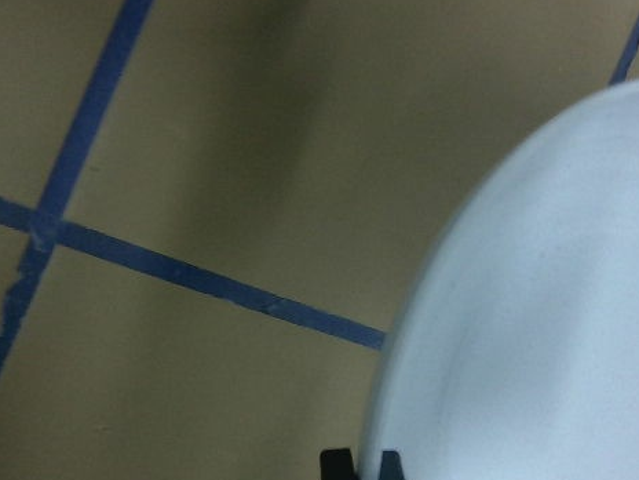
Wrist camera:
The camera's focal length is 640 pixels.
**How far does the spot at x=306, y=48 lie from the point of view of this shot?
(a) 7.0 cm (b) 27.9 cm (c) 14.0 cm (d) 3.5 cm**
(b)

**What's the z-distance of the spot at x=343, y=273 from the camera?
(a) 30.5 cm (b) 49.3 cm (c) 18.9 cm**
(a)

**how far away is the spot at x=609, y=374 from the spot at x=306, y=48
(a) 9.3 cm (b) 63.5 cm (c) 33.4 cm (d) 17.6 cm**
(d)

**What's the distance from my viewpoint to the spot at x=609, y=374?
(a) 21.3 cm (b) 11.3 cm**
(a)

